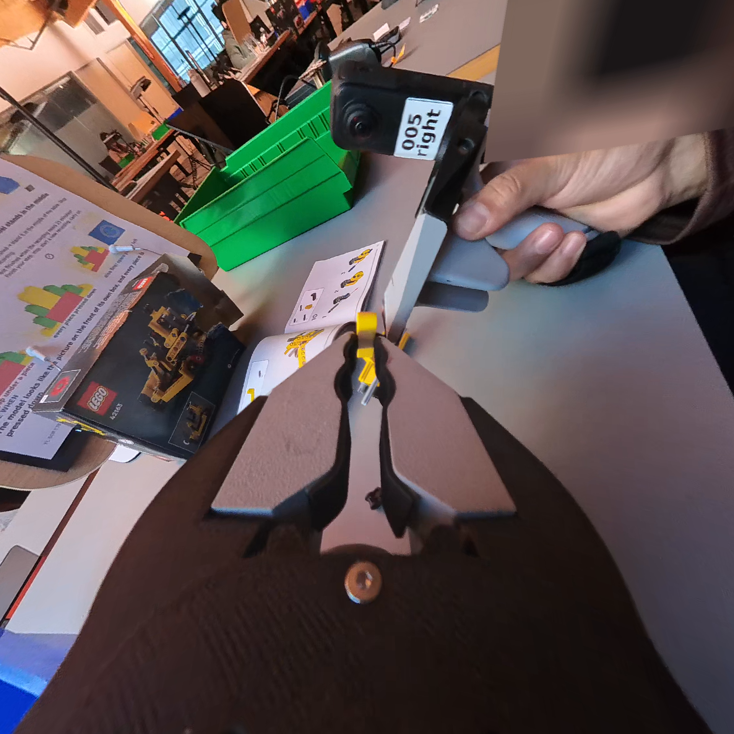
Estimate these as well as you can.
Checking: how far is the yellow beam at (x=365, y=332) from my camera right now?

Roughly 139 mm.

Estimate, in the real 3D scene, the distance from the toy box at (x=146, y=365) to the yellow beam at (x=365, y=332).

Roughly 234 mm.

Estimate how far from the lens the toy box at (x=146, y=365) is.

Roughly 271 mm.

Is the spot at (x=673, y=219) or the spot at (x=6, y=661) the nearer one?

The spot at (x=6, y=661).

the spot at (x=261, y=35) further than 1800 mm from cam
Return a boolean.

True

